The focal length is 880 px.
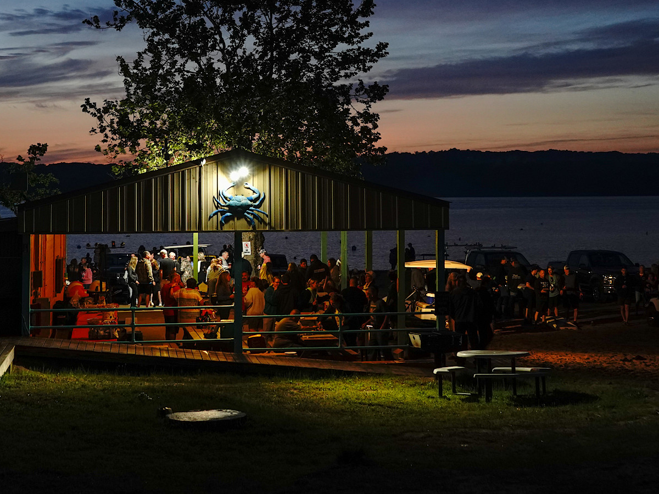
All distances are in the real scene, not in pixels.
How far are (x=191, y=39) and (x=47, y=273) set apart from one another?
1168 cm

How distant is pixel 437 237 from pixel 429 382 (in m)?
2.95

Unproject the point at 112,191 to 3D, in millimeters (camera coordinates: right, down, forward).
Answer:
(-3774, -971, 15130)

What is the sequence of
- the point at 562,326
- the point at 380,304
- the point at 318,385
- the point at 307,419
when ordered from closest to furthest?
1. the point at 307,419
2. the point at 318,385
3. the point at 380,304
4. the point at 562,326

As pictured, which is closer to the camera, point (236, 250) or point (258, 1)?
point (236, 250)

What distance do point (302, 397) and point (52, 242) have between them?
1054 centimetres

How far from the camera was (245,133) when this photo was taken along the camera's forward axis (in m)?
27.6

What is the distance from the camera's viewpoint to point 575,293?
74.5 ft

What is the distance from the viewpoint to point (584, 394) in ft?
43.4

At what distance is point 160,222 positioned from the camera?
50.6 feet

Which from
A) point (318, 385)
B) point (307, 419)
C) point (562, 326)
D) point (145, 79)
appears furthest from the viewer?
point (145, 79)

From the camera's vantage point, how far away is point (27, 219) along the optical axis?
1470 centimetres

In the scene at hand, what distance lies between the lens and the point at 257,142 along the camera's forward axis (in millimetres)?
27906

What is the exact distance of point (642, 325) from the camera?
2176 centimetres

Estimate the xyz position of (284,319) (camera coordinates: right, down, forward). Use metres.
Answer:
(-0.86, 1.36, 16.54)

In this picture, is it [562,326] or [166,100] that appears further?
[166,100]

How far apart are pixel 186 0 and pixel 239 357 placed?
1728 cm

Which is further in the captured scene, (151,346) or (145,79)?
(145,79)

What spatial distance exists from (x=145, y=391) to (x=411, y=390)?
4034mm

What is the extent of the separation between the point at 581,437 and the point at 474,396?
9.20 ft

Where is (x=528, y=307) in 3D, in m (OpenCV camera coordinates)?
(4.99, 1.52, 22.32)

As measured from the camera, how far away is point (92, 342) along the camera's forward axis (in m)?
15.0

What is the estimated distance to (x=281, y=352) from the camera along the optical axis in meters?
16.2
